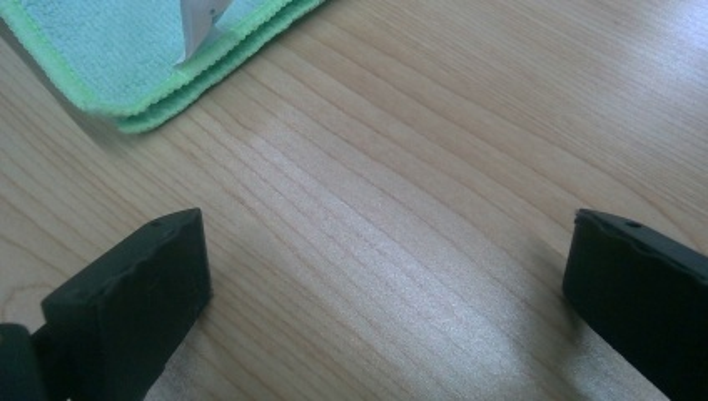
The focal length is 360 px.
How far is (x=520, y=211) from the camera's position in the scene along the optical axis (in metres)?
0.105

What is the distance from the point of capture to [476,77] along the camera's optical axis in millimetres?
128

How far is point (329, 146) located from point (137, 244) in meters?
0.064

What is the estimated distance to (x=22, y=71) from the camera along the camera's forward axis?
5.14 inches

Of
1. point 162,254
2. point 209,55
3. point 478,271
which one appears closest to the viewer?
point 162,254

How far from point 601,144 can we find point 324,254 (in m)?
0.095

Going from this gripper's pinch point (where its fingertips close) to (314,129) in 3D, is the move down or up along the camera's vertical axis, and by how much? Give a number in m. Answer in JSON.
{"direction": "up", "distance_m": 0.030}

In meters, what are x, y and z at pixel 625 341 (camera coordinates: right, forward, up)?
(0.052, 0.069, -0.027)

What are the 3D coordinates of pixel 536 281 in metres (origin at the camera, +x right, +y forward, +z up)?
(0.049, 0.096, -0.022)

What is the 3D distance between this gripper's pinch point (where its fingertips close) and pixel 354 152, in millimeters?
23

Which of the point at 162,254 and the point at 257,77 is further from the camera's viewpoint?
the point at 257,77

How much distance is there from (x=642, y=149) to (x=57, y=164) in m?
0.185

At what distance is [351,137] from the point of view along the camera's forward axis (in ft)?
0.383

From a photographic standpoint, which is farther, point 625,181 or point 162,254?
point 625,181

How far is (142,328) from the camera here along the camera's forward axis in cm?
6.2

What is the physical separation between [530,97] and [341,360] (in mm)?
104

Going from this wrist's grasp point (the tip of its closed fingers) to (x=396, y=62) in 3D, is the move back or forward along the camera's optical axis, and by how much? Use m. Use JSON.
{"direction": "forward", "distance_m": 0.019}

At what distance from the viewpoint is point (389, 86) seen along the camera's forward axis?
4.98 inches

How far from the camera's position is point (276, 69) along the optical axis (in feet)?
0.427

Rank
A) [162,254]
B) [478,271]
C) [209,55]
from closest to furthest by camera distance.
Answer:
[162,254] → [478,271] → [209,55]

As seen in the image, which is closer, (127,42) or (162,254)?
(162,254)

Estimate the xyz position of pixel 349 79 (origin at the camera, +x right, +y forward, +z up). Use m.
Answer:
(-0.001, 0.128, 0.043)

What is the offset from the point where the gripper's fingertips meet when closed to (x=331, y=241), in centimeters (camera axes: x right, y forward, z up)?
(-1.5, -1.1, -0.5)

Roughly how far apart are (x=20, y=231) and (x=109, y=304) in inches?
3.00

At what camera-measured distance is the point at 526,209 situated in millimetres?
106

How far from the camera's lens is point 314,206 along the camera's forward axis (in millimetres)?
106
